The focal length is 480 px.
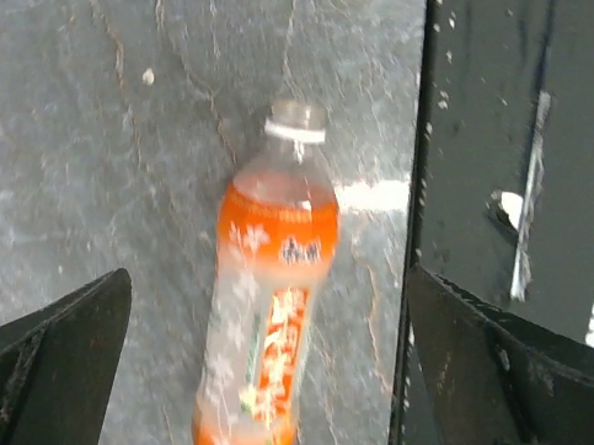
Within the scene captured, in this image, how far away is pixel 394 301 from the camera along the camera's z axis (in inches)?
12.36

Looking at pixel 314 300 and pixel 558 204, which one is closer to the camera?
pixel 314 300

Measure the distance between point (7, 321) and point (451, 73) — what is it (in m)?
0.319

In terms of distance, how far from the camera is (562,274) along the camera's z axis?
12.08 inches

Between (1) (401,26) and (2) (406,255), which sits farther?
(2) (406,255)

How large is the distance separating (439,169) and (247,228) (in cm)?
12.4

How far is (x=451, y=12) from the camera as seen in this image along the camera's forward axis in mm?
256

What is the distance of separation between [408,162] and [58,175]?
20.8 cm

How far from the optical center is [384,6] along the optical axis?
0.835 feet

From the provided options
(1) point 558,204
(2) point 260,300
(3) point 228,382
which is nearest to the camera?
(2) point 260,300

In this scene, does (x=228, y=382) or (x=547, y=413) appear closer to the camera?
(x=547, y=413)

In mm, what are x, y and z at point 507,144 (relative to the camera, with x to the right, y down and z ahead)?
(120, -45, 280)

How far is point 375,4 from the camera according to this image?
254mm

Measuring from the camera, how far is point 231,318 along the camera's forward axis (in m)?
0.253

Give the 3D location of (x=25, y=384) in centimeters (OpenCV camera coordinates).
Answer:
(-4.9, 2.9, 8.4)

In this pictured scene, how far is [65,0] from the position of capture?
24.8 centimetres

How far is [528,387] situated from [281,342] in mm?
180

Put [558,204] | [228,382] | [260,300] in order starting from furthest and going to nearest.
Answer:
[558,204] → [228,382] → [260,300]

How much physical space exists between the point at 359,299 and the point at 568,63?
179 millimetres

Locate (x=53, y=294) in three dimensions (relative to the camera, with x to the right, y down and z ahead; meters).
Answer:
(-0.159, 0.047, 0.307)

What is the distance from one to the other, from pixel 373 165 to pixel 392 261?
0.207 feet

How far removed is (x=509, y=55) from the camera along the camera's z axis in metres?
0.263

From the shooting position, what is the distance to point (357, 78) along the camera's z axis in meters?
0.266
